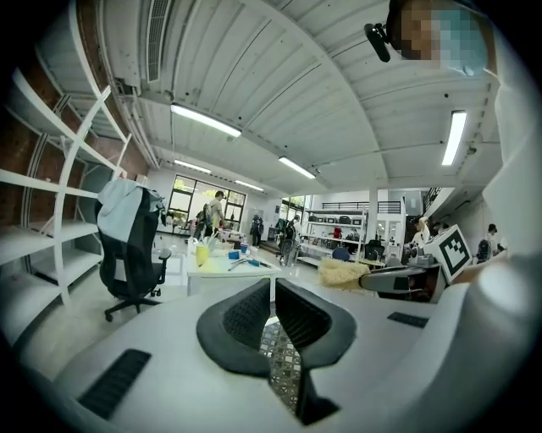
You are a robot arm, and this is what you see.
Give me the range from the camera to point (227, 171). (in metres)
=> Looks like 4.124 m.
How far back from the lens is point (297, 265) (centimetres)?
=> The camera is 373.9 cm from point (297, 265).
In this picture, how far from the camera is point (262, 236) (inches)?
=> It's roughly 204.1 in from the lens.
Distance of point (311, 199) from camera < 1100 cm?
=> yes
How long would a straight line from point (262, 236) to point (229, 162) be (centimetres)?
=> It comes to 306.7 cm.
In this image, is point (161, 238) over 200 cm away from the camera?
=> yes
